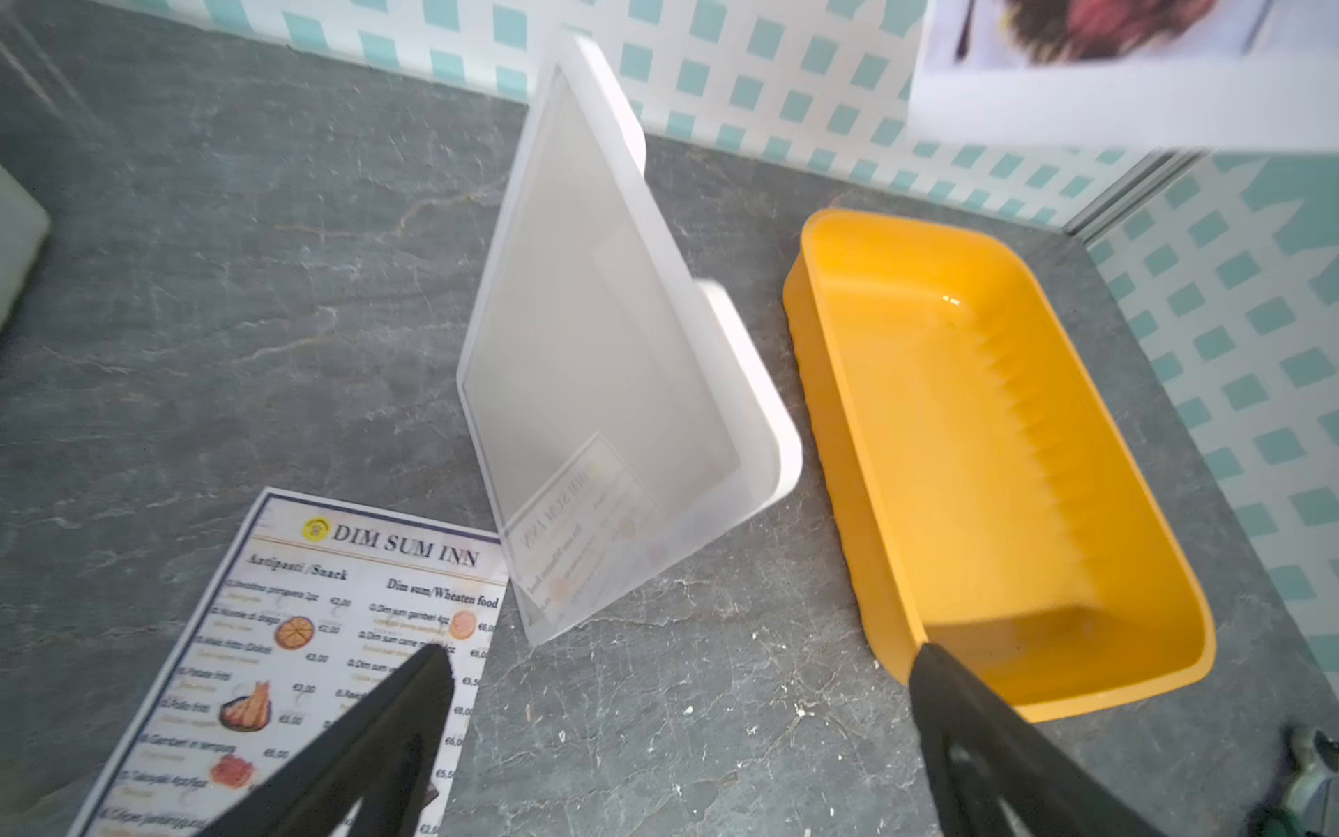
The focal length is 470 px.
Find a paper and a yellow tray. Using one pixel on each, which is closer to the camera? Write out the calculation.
Paper: pixel (341, 582), depth ≈ 25.0 cm
Yellow tray: pixel (1011, 547), depth ≈ 38.2 cm
Compare the depths: 25.0 < 38.2
Answer: paper
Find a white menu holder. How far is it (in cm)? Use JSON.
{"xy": [634, 434], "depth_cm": 15.2}
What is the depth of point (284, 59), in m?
0.40
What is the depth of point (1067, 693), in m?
0.28
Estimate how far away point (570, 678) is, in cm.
26.0
